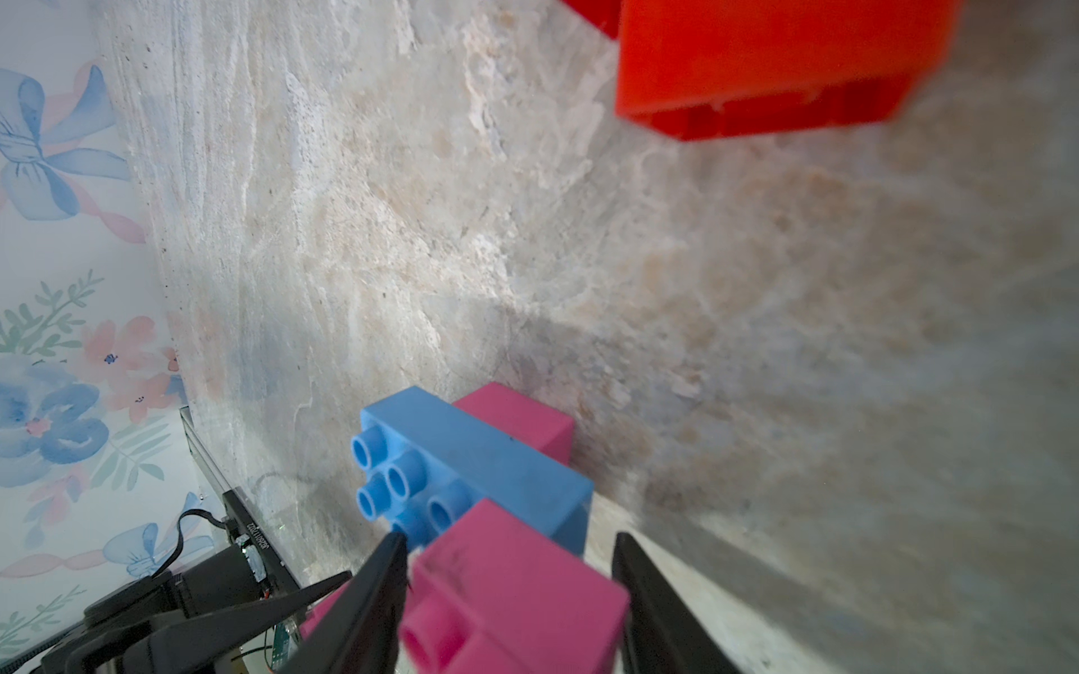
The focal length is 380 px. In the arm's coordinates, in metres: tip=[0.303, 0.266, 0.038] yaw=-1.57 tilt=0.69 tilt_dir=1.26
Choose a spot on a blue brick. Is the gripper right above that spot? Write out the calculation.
Blue brick: at (436, 461)
Going straight down, the gripper lands at: (572, 498)
Gap right in the picture ≈ -0.015 m
Gap up in the picture ≈ 0.025 m
Picture right, in the arm's axes = (cos(yaw), sin(yaw)) = (cos(-1.57), sin(-1.57)) = (0.001, -1.000)
Picture up, in the arm's axes = (-sin(yaw), cos(yaw)) = (1.000, 0.001)
Move = gap right × picture right + gap up × picture up = -0.015 × (0.001, -1.000) + 0.025 × (1.000, 0.001) = (0.025, 0.015) m
Goal = tip + move = (0.303, 0.266) + (0.025, 0.015) = (0.328, 0.281) m
Distance to move = √(0.025² + 0.015²) = 0.029 m
Lined up (within 0.02 m)? 0.029 ≥ 0.02, so no
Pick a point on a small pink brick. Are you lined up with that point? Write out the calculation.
Small pink brick: at (511, 607)
Going straight down, the gripper lands at: (572, 498)
Gap right in the picture ≈ 0.018 m, ignoring height (the point only appears left of the landing spot because of the viewpoint)
Gap up in the picture ≈ 0.019 m, ignoring height (the point only appears below the landing spot because of the viewpoint)
Picture right, in the arm's axes = (cos(yaw), sin(yaw)) = (cos(-1.57), sin(-1.57)) = (0.001, -1.000)
Picture up, in the arm's axes = (-sin(yaw), cos(yaw)) = (1.000, 0.001)
Move = gap right × picture right + gap up × picture up = 0.018 × (0.001, -1.000) + 0.019 × (1.000, 0.001) = (0.019, -0.018) m
Goal = tip + move = (0.303, 0.266) + (0.019, -0.018) = (0.322, 0.248) m
Distance to move = √(0.019² + (-0.018)²) = 0.026 m
Lined up (within 0.02 m)? 0.026 ≥ 0.02, so no
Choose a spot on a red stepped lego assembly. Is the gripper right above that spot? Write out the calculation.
Red stepped lego assembly: at (732, 66)
Going straight down, the gripper lands at: (572, 498)
Gap right in the picture ≈ 0.037 m
Gap up in the picture ≈ 0.091 m
Picture right, in the arm's axes = (cos(yaw), sin(yaw)) = (cos(-1.57), sin(-1.57)) = (0.001, -1.000)
Picture up, in the arm's axes = (-sin(yaw), cos(yaw)) = (1.000, 0.001)
Move = gap right × picture right + gap up × picture up = 0.037 × (0.001, -1.000) + 0.091 × (1.000, 0.001) = (0.091, -0.037) m
Goal = tip + move = (0.303, 0.266) + (0.091, -0.037) = (0.394, 0.229) m
Distance to move = √(0.091² + (-0.037)²) = 0.098 m
Lined up (within 0.02 m)? 0.098 ≥ 0.02, so no
